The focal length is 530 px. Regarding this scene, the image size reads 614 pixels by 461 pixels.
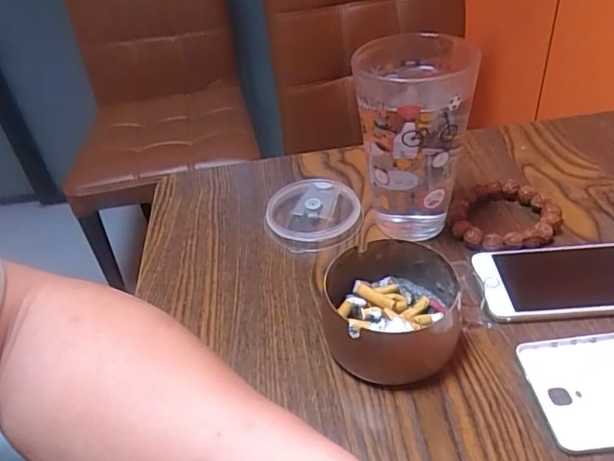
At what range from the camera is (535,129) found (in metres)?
0.541

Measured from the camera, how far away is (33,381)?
271 mm

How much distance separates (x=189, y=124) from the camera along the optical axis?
53.97 inches

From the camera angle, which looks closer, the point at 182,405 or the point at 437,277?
the point at 182,405

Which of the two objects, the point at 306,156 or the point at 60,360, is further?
the point at 306,156

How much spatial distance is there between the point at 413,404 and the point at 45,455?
202mm

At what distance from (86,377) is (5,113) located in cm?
174.8

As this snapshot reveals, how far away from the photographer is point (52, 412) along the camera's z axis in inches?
10.31

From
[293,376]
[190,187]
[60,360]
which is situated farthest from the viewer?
[190,187]

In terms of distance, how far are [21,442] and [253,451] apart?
0.144 metres

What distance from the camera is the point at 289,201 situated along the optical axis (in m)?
0.486

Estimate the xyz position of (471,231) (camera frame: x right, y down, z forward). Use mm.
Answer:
(129, 1, 414)

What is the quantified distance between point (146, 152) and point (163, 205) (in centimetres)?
87.3

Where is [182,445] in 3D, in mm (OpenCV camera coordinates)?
(-56, 96, 236)

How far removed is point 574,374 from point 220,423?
0.714ft

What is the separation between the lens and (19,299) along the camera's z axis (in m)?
0.298

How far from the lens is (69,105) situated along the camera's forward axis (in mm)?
1675

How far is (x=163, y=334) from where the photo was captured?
11.24 inches

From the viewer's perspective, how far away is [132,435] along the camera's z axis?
0.811ft

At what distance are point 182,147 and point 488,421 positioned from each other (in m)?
1.109

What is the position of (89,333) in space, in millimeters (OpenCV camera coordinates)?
(-115, 54, 280)

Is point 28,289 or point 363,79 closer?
point 28,289

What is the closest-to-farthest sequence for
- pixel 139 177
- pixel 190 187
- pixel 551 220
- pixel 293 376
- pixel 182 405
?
1. pixel 182 405
2. pixel 293 376
3. pixel 551 220
4. pixel 190 187
5. pixel 139 177
